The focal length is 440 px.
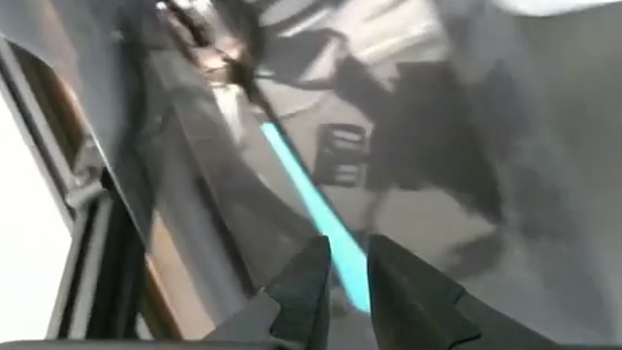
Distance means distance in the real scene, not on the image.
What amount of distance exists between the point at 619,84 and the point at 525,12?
1.79 inches

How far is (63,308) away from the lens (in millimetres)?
144

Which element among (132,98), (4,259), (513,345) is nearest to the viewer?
(513,345)

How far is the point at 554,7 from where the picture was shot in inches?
6.68

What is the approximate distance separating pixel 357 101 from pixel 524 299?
0.377ft

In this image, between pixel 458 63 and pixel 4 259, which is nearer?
pixel 458 63

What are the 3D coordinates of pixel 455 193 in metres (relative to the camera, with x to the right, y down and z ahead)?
(0.063, 0.008, 0.191)

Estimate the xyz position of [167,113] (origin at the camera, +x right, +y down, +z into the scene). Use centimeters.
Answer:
(-6.9, -2.9, 20.9)

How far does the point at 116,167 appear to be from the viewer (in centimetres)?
17.0

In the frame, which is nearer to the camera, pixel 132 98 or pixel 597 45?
pixel 597 45

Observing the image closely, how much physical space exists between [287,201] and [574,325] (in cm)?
13.8

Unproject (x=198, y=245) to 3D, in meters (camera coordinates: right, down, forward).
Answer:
(-0.051, 0.032, 0.197)

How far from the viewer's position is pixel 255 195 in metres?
0.22

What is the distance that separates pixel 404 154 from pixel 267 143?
0.06 metres

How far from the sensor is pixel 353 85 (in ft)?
0.64

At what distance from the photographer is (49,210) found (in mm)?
257

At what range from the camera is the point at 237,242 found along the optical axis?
0.22 m

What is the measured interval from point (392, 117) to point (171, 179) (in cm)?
10.4

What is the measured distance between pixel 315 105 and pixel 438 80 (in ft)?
0.18

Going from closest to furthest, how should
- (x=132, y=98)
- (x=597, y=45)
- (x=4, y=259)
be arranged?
1. (x=597, y=45)
2. (x=132, y=98)
3. (x=4, y=259)

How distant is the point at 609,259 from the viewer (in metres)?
0.18

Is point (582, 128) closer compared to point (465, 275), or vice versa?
point (582, 128)

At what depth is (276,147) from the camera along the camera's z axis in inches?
8.24
